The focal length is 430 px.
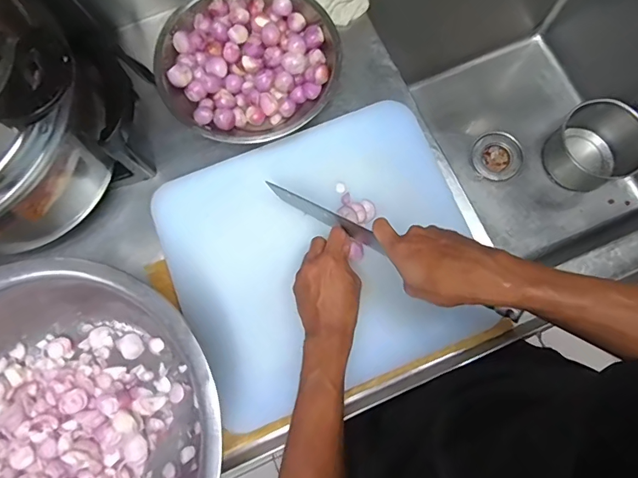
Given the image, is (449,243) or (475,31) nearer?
(449,243)

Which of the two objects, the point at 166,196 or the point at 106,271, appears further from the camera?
the point at 166,196

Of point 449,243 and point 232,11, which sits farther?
point 232,11

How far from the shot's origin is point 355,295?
0.481 m

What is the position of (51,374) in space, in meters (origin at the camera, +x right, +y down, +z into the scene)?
(-0.340, 0.172, 0.555)

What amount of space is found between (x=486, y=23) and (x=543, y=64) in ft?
0.622

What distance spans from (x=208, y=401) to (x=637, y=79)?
0.948 metres

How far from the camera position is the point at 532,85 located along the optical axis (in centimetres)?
100.0

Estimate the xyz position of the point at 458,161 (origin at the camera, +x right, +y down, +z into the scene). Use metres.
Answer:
(0.325, -0.180, 0.976)

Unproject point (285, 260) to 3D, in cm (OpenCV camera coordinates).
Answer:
(-4.8, 2.9, 61.1)

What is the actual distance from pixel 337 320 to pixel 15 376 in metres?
0.422

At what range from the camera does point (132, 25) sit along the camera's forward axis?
67.2 cm

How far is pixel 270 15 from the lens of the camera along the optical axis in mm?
617

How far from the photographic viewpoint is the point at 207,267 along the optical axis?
1.929ft

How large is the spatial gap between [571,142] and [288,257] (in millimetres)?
792

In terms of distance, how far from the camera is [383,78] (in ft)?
2.117

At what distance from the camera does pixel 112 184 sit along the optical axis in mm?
610

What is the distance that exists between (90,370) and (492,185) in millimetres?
851

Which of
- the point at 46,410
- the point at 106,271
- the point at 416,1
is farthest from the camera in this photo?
the point at 416,1

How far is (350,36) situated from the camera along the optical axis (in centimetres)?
68.0

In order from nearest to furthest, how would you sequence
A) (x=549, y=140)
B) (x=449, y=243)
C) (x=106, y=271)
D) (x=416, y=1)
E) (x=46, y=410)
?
(x=449, y=243) < (x=106, y=271) < (x=46, y=410) < (x=549, y=140) < (x=416, y=1)

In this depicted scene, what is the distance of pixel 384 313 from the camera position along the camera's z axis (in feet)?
1.854

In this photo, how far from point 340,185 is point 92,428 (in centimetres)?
43.2
